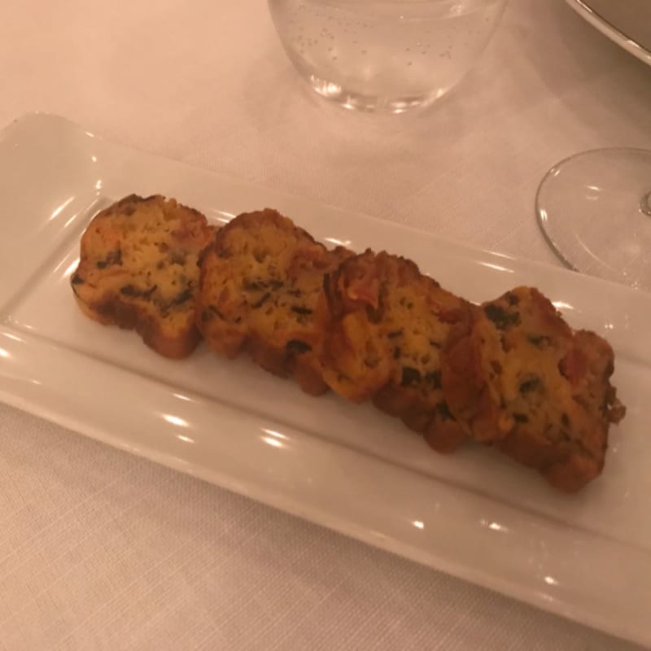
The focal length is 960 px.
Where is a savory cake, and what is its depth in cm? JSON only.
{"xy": [532, 386], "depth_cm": 29.5}
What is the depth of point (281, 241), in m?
0.33
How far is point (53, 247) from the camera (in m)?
0.36
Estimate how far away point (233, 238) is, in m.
0.33
